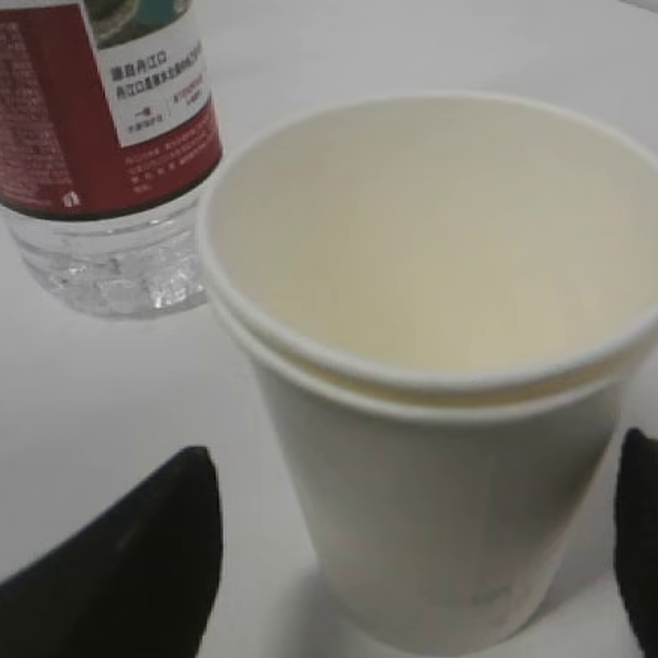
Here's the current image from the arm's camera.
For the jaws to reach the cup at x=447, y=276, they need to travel 0.007 m to the right, 0.023 m up and 0.038 m forward.
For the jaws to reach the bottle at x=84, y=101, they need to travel 0.077 m to the left, 0.051 m up and 0.084 m forward.
